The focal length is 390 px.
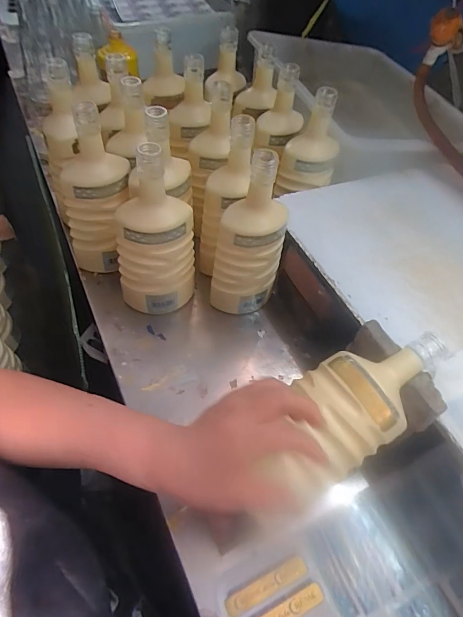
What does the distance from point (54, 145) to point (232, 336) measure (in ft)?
1.23

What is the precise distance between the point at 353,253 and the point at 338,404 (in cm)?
25.4

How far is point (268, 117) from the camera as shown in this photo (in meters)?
0.64

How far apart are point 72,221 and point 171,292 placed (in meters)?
0.17

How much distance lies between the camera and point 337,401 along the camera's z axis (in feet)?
1.23

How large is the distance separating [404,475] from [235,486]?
0.929 ft

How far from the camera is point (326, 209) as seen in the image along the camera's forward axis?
596 millimetres

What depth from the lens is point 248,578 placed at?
1.332 feet

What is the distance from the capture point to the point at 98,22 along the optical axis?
0.73 m

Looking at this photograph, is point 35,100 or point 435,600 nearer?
point 435,600

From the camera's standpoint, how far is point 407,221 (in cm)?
58.6

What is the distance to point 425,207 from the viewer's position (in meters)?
0.60

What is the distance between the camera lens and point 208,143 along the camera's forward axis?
1.854 feet

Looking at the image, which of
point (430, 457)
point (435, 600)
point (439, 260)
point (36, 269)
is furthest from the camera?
point (36, 269)

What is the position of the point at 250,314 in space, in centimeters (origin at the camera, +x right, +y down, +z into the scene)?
(3.0, 0.9, 61.4)

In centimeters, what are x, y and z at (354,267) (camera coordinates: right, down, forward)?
(16.9, -5.6, 52.8)

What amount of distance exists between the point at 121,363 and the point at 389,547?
397 mm

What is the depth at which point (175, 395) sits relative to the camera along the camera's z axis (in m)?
0.52

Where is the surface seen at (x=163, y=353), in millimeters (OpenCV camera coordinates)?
(-99, 65, 556)

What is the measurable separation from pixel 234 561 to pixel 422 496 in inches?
9.21

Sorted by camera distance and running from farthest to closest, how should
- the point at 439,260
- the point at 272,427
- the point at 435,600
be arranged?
the point at 439,260 → the point at 435,600 → the point at 272,427

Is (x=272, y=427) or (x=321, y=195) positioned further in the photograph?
(x=321, y=195)
